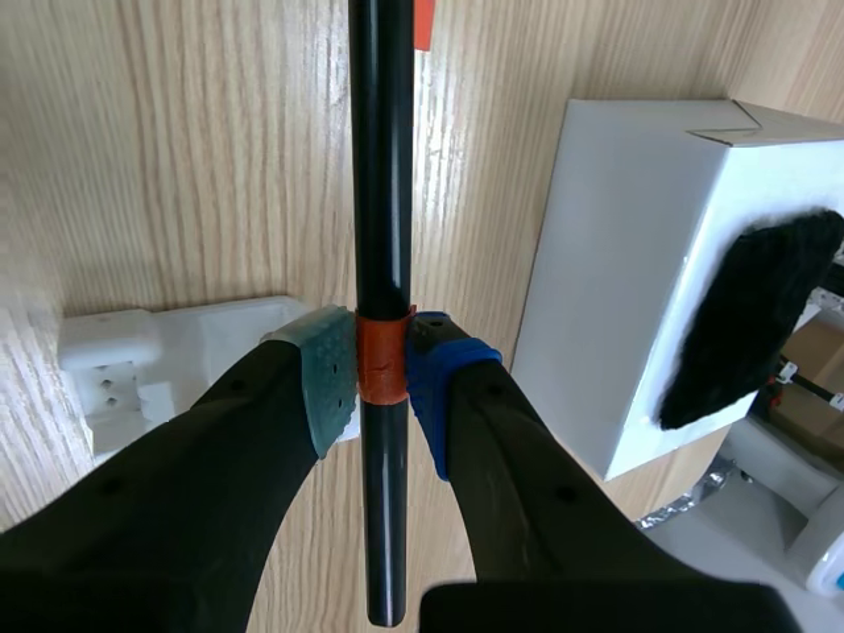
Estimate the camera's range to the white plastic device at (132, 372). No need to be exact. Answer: ~18 centimetres
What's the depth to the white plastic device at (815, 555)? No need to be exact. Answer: ~166 centimetres
